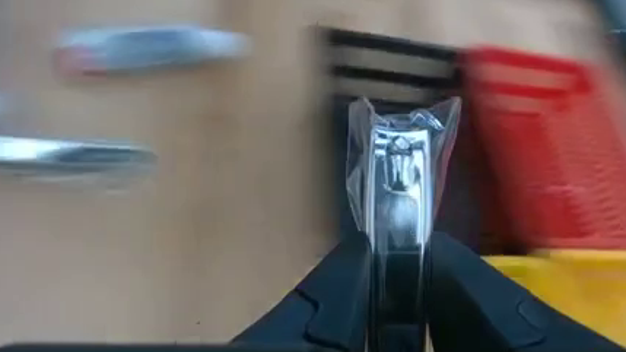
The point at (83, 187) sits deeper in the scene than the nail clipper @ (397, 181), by 15.8cm.
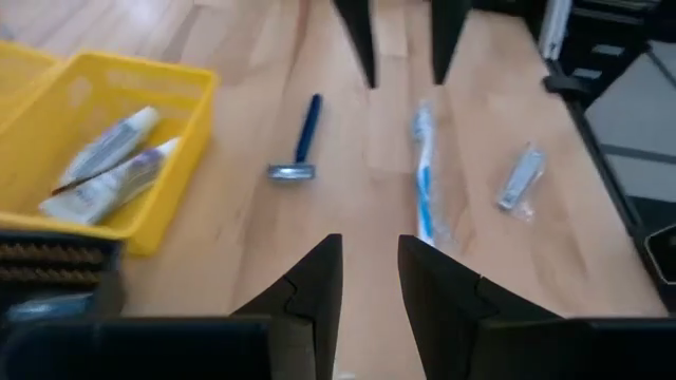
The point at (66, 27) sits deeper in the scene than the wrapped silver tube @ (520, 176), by 5.5cm.
